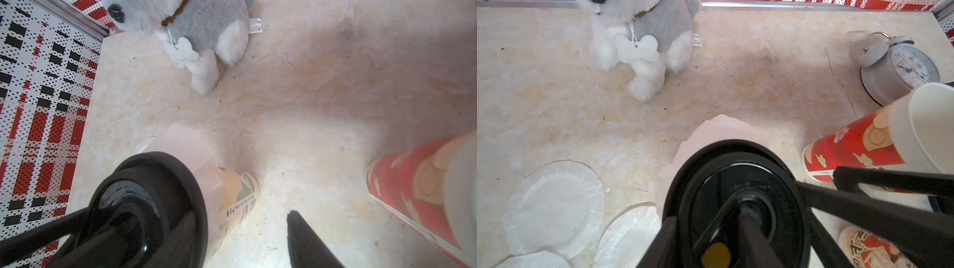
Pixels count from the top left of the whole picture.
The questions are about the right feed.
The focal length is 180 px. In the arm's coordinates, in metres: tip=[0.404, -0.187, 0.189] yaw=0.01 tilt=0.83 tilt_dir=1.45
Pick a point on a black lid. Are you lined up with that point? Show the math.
Black lid: at (735, 181)
Going straight down, the gripper lands at: (707, 224)
Gap right in the picture ≈ 0.014 m
Gap up in the picture ≈ 0.021 m
Picture right, in the arm's axes = (cos(yaw), sin(yaw)) = (cos(0.01), sin(0.01)) = (1.000, 0.010)
Picture up, in the arm's axes = (-sin(yaw), cos(yaw)) = (-0.010, 1.000)
Move = gap right × picture right + gap up × picture up = 0.014 × (1.000, 0.010) + 0.021 × (-0.010, 1.000) = (0.014, 0.021) m
New position = tip + move = (0.404, -0.187) + (0.014, 0.021) = (0.418, -0.166) m
Distance to move = √(0.014² + 0.021²) = 0.025 m
Lined up (within 0.02 m)? 0.025 ≥ 0.02, so no
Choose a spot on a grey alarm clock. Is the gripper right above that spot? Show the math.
Grey alarm clock: at (899, 68)
Going straight down, the gripper lands at: (707, 224)
Gap right in the picture ≈ 0.373 m
Gap up in the picture ≈ 0.213 m
Picture right, in the arm's axes = (cos(yaw), sin(yaw)) = (cos(0.01), sin(0.01)) = (1.000, 0.010)
Picture up, in the arm's axes = (-sin(yaw), cos(yaw)) = (-0.010, 1.000)
Move = gap right × picture right + gap up × picture up = 0.373 × (1.000, 0.010) + 0.213 × (-0.010, 1.000) = (0.371, 0.217) m
New position = tip + move = (0.404, -0.187) + (0.371, 0.217) = (0.775, 0.030) m
Distance to move = √(0.371² + 0.217²) = 0.430 m
Lined up (within 0.02 m)? 0.430 ≥ 0.02, so no
